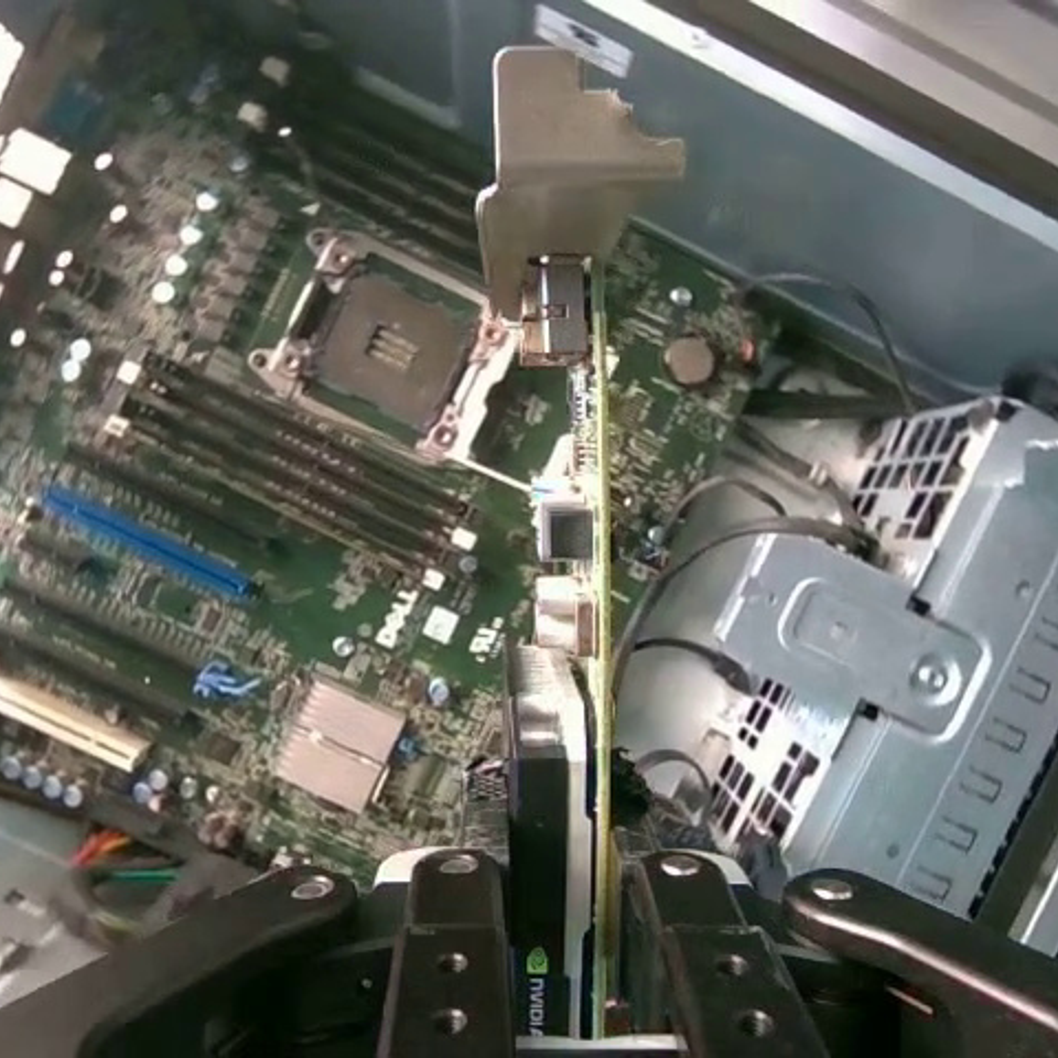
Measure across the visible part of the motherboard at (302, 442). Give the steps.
Actual size ≈ 30.8 cm
Opposite edges: (117, 796), (460, 142)
Apparent size = √((460 - 117)² + (796 - 142)²) = 738 px
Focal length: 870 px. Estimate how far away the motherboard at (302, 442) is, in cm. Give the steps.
Depth = focal length × actual size / apparent size = 870 × 30.8 / 738 = 36.3 cm
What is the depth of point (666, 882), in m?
0.101
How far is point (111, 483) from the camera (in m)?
0.359
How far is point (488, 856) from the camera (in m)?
0.109
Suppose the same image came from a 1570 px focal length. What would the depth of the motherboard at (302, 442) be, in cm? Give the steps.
Depth = focal length × actual size / apparent size = 1570 × 30.8 / 738 = 65.5 cm
